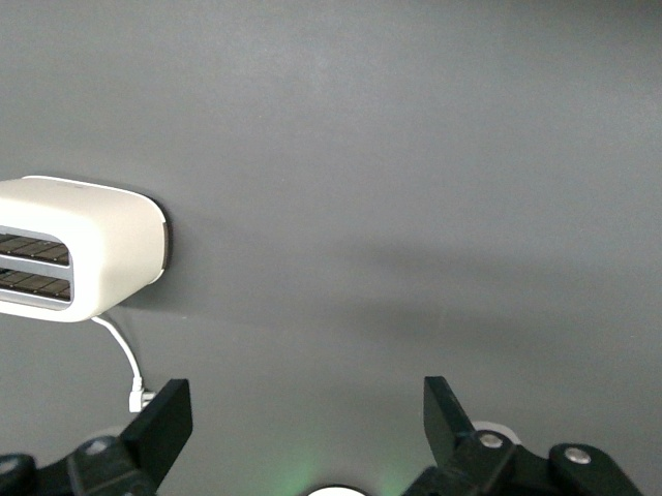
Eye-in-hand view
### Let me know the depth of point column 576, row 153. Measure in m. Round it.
Somewhere near 0.49 meters.

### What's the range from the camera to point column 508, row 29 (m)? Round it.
The camera is 0.46 meters from point column 508, row 29.

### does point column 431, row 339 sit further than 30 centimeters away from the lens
Yes

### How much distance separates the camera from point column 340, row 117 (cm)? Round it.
Around 51 centimeters.

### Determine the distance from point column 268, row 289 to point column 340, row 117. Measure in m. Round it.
I get 0.26 meters.

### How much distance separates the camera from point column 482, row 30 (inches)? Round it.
18 inches.

